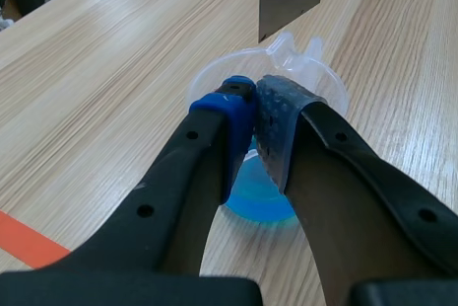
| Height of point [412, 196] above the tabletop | 0.175 meters |
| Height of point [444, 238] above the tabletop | 0.178 meters |
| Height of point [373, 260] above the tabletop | 0.164 meters |
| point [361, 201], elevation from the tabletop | 0.170 meters |
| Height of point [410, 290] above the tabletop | 0.190 meters |
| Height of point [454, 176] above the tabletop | 0.000 meters |
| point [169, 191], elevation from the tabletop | 0.177 meters |
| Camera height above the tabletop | 0.239 meters |
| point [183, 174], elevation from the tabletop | 0.175 meters |
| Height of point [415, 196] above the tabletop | 0.175 meters |
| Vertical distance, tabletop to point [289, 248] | 0.000 meters |
